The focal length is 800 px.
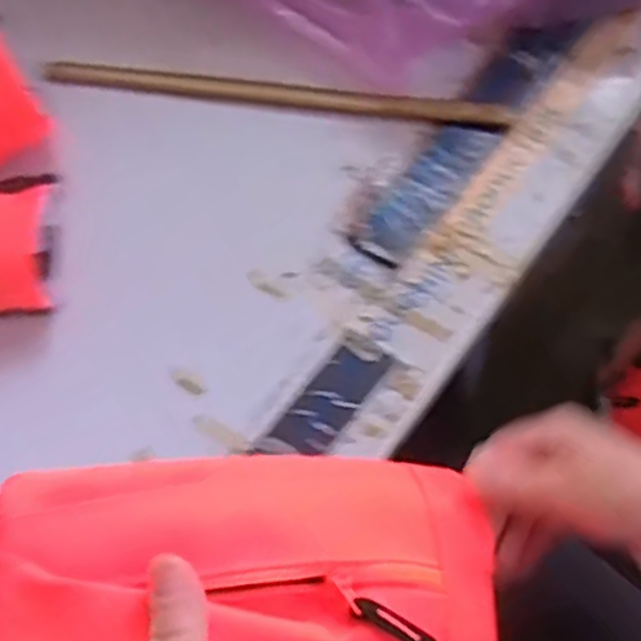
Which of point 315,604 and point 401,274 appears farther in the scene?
point 401,274

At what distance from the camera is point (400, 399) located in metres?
0.504

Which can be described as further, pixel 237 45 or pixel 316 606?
pixel 237 45

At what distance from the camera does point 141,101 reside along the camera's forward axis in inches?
24.57

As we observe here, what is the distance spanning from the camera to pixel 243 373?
1.714ft

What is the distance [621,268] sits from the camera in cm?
108.9

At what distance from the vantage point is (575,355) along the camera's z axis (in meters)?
1.049

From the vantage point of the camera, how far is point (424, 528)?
380 mm

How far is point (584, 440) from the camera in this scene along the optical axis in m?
0.401

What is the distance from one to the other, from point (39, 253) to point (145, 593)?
31.3cm

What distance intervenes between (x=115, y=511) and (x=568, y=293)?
36.01 inches

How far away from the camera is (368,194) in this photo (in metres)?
0.567

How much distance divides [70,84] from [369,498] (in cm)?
40.2

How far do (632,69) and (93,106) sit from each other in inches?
15.14

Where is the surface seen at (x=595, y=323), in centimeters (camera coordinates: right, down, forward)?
(39.5, 0.3, 112.5)

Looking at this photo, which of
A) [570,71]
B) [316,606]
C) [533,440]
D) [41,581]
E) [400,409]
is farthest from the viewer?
[570,71]

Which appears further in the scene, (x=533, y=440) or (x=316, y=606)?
(x=533, y=440)

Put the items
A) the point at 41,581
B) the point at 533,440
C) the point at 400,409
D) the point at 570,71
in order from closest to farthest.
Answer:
the point at 41,581
the point at 533,440
the point at 400,409
the point at 570,71

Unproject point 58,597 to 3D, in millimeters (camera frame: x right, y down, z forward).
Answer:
(-95, 102, 298)

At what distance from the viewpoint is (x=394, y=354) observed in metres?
0.514

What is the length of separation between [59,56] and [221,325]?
0.783 feet

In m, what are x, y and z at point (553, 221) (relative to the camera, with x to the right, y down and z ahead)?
(0.159, -0.067, 0.543)

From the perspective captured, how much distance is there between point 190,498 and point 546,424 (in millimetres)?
195
